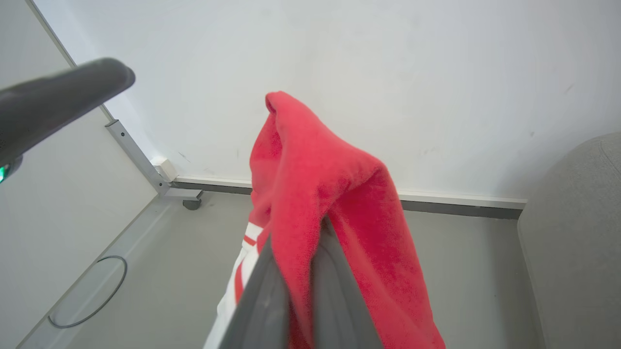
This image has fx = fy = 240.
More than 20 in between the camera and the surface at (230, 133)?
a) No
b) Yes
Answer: b)
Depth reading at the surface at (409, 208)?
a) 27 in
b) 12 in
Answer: a)
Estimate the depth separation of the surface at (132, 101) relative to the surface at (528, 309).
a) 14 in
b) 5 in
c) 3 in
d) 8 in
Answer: a)
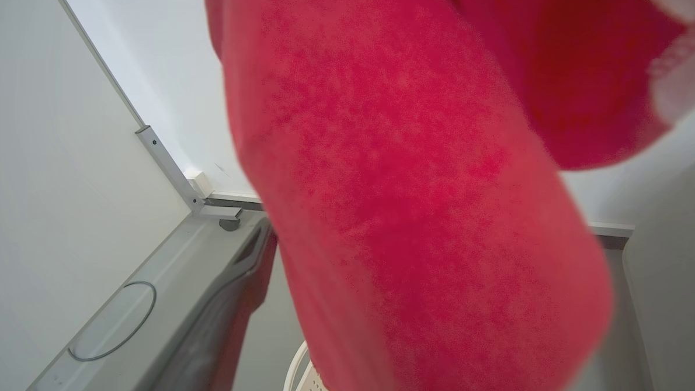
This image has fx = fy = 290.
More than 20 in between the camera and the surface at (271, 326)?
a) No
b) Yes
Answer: b)
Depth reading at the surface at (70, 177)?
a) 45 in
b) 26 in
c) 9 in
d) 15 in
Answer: b)
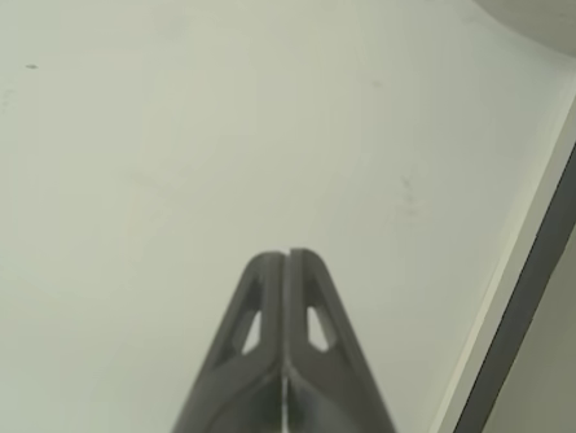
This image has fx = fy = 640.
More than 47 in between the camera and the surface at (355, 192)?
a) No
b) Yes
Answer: a)
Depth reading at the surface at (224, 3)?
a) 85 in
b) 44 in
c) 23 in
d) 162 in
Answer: c)
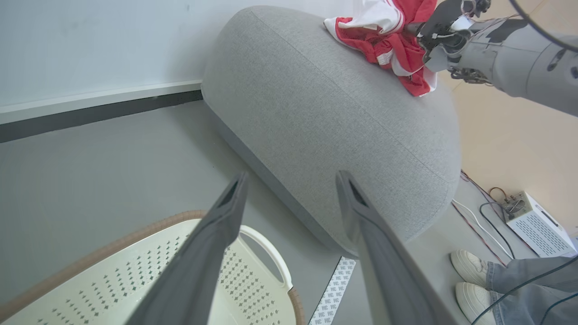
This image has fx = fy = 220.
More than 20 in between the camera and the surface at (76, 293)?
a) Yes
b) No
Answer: b)
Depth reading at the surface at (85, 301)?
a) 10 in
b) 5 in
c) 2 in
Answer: a)
